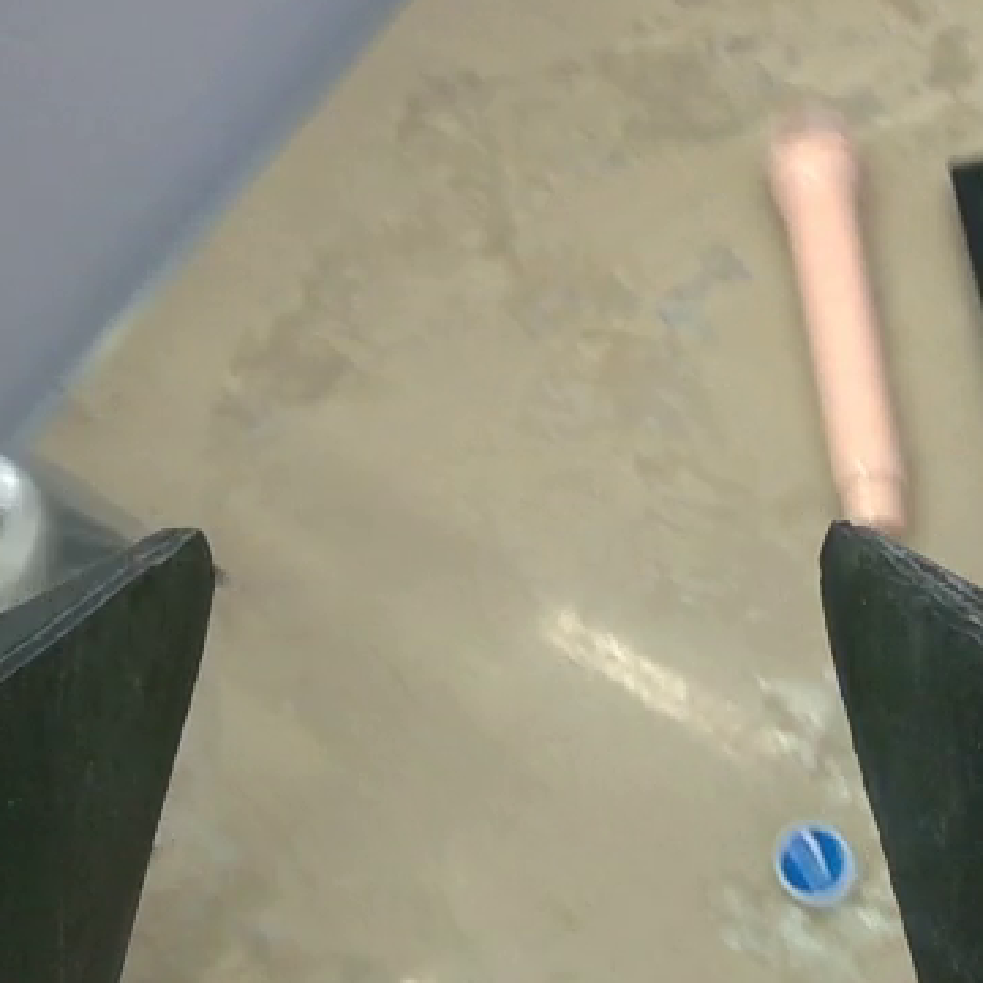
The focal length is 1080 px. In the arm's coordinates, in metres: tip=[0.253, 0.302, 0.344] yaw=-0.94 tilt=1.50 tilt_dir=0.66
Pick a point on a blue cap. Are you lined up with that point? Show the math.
Blue cap: pixel (815, 861)
Where the gripper would land if lowered vertically: (821, 939)
Offset right in the image ~ 0.003 m
Offset up in the image ~ 0.024 m
Image right, in the arm's axes = (cos(yaw), sin(yaw)) = (cos(-0.94), sin(-0.94)) = (0.590, -0.808)
Image up, in the arm's axes = (-sin(yaw), cos(yaw)) = (0.808, 0.590)
Move = offset right * image right + offset up * image up = 0.003 * (0.590, -0.808) + 0.024 * (0.808, 0.590) = (0.021, 0.012) m
New position = tip + move = (0.253, 0.302) + (0.021, 0.012) = (0.274, 0.314) m
Length of the move = sqrt(0.021**2 + 0.012**2) = 0.024 m
Lined up (within 0.02 m)? 0.024 >= 0.02, so no
